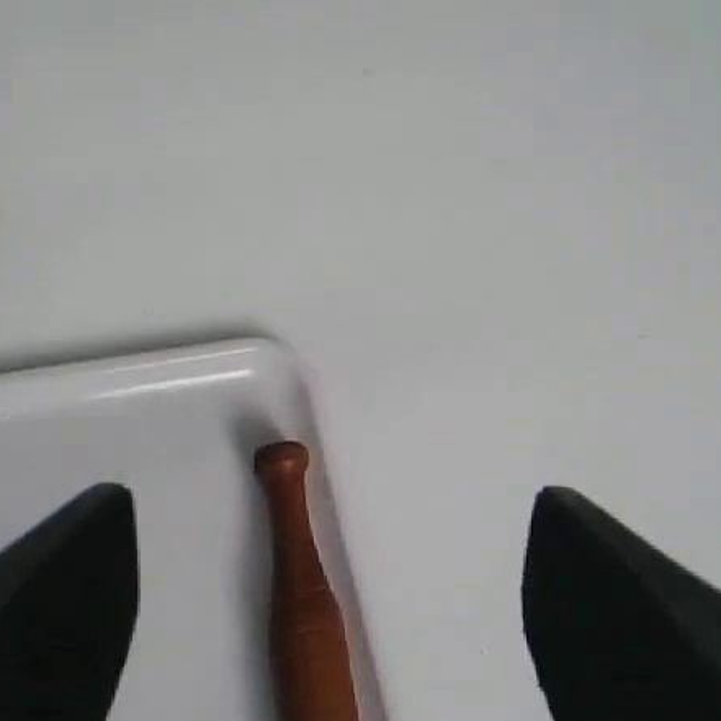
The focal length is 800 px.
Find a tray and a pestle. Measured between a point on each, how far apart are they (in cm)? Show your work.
Tray: at (48, 425), depth ~ 35.2 cm
Pestle: at (304, 622), depth ~ 32.1 cm
Gap across the image ~ 13.5 cm
Depth gap = 35.2 - 32.1 = 3.1 cm
Distance = sqrt(gap across the image**2 + depth gap**2) = sqrt(13.5**2 + 3.1**2) = 13.9 cm
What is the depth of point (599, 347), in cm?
43.6
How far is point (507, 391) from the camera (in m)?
0.415
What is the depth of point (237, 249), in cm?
40.0
